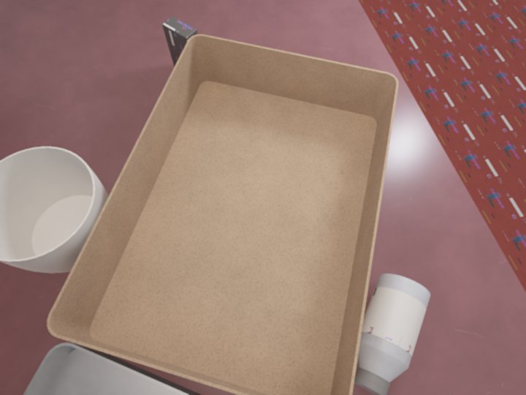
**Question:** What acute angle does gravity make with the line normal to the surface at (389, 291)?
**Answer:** 39 deg

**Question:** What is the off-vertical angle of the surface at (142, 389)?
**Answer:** 90 deg

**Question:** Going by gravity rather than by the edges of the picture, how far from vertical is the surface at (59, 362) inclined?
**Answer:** 1 deg

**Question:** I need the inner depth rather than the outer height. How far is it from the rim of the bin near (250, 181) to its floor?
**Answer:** 3.1 in

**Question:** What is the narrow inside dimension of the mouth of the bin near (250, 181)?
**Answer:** 9.9 in

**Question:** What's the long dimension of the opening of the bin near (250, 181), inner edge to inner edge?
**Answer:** 14.0 in

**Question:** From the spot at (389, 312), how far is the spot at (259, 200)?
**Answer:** 7.4 in

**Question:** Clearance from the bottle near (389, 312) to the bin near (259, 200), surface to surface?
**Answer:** 0.3 in

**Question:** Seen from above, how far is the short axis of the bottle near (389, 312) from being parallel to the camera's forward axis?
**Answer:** 63 deg

